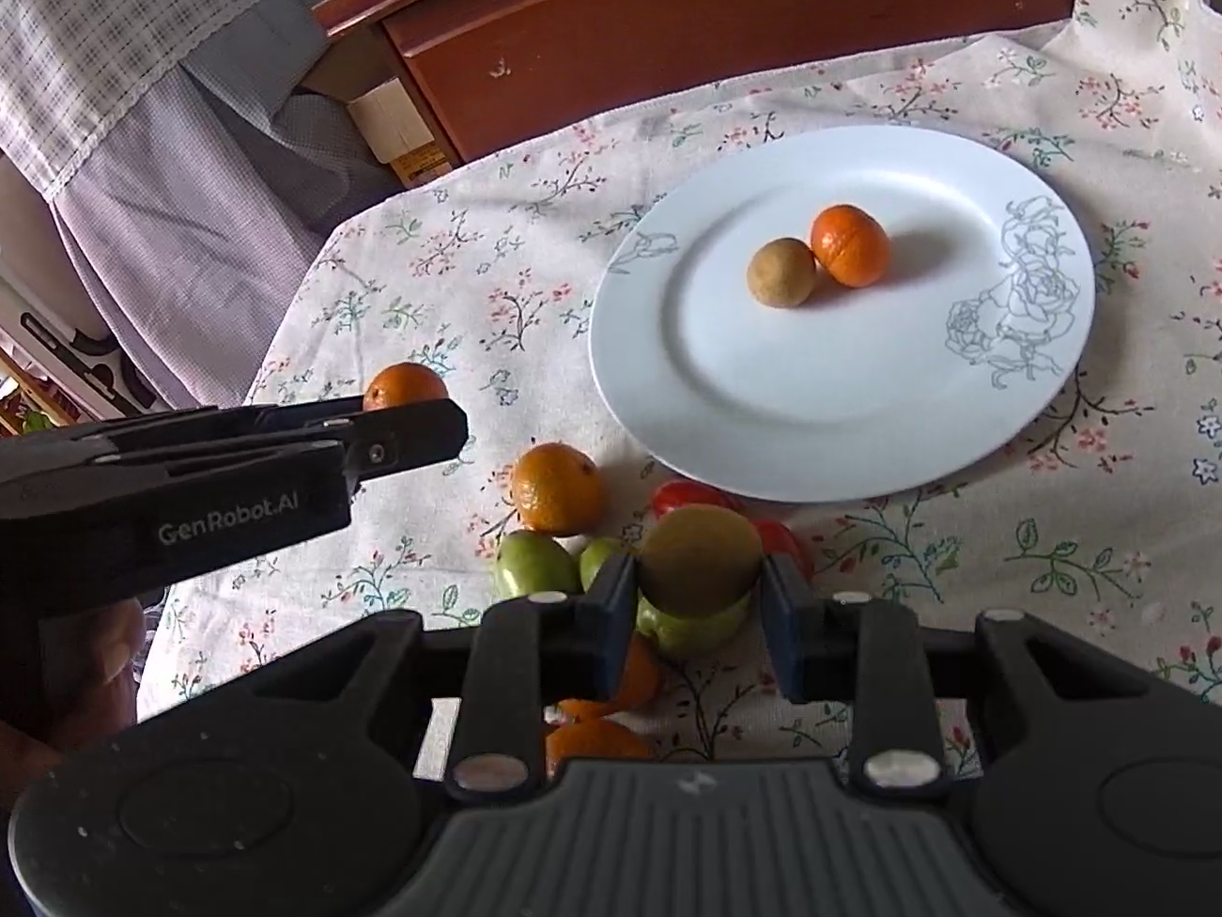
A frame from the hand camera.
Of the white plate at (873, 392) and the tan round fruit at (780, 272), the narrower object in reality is the tan round fruit.
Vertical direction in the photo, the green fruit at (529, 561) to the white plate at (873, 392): up.
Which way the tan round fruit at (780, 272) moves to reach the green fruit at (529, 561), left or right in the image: left.
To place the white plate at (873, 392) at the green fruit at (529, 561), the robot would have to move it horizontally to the left in the image.
